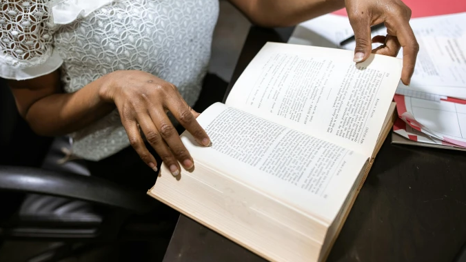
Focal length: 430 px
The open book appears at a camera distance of 48.4 cm.
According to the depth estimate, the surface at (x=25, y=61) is 58.5 cm from the camera.
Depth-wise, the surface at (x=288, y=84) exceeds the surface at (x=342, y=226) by 7.8 cm.
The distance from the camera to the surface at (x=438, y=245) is 47.1 cm.
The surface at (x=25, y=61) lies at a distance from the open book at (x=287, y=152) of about 37.3 cm.
